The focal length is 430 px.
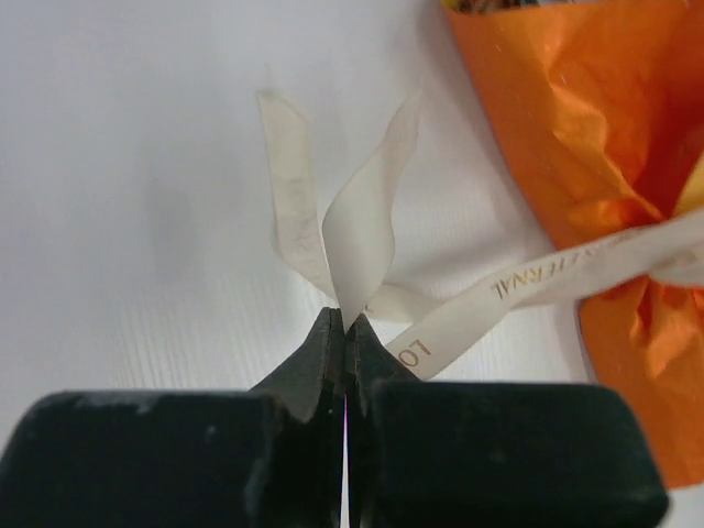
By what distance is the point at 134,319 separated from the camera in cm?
25.6

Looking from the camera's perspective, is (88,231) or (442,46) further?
(442,46)

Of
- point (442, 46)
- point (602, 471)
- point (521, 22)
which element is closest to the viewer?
point (602, 471)

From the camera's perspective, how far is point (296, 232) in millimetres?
271

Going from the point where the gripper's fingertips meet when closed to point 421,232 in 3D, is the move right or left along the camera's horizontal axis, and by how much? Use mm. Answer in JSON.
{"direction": "right", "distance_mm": 49}

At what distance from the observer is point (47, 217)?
24.5 cm

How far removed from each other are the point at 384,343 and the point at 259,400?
25.5 cm

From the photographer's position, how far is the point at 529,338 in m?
0.306

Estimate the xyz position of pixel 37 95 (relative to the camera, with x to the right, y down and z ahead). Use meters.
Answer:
(-0.177, -0.096, 0.240)

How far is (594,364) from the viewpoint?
1.009 feet

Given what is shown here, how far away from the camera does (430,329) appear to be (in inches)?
8.00

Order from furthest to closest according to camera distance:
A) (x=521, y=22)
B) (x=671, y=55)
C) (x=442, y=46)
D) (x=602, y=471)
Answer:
(x=442, y=46) → (x=671, y=55) → (x=521, y=22) → (x=602, y=471)

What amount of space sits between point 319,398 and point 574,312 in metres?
0.291

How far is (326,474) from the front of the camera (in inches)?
2.29

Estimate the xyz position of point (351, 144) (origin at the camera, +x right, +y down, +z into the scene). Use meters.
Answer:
(-0.001, -0.078, 0.275)

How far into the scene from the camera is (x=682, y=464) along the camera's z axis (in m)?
0.280

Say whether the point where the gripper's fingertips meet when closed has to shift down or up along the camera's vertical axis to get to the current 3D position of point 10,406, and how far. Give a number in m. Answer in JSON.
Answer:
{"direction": "down", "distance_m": 0.062}

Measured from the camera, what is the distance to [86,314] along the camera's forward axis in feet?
0.824

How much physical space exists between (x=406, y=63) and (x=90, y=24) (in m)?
0.188

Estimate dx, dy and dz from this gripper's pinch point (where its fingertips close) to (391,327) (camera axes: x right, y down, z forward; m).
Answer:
(0.028, 0.022, 0.134)

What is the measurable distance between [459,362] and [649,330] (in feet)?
0.387

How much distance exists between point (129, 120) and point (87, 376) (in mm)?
153

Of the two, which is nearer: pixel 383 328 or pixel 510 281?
pixel 510 281

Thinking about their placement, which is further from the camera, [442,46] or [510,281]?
[442,46]

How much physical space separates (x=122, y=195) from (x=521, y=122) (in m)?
0.234

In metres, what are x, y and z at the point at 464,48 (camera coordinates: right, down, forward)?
(0.065, -0.127, 0.249)

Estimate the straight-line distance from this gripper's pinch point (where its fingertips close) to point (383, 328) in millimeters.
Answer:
136
